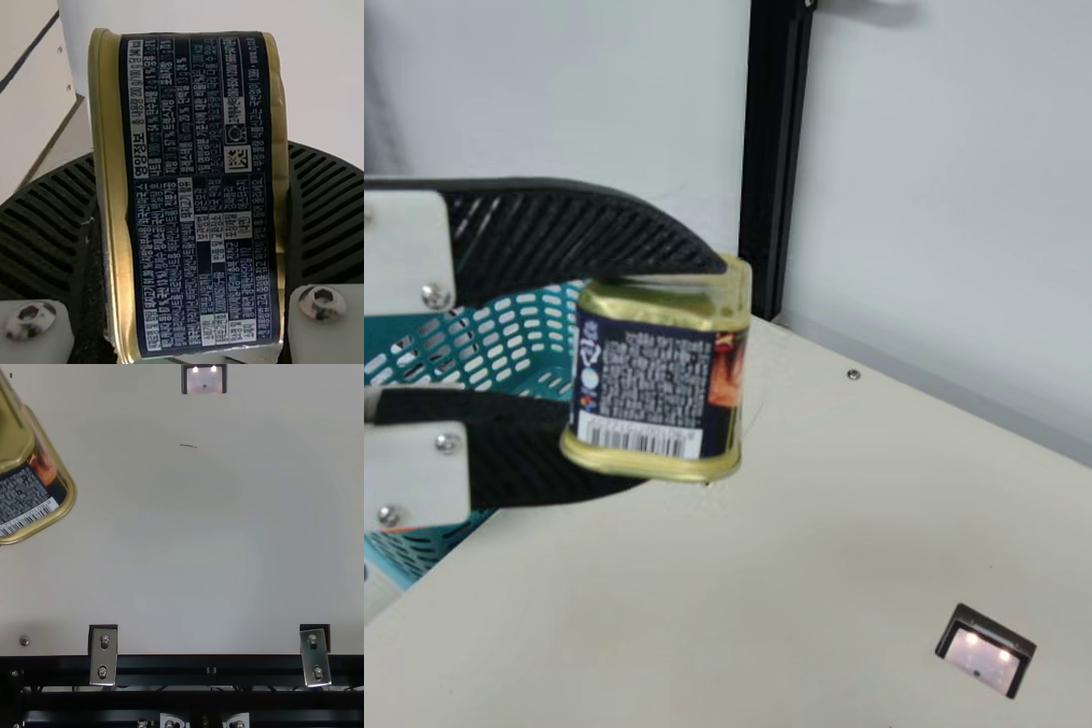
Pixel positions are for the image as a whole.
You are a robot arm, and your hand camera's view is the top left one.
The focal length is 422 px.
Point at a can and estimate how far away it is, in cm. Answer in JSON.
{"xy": [200, 193], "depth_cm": 10.3}
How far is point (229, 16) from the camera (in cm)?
66.9
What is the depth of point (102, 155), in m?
0.101
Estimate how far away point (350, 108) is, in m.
0.733
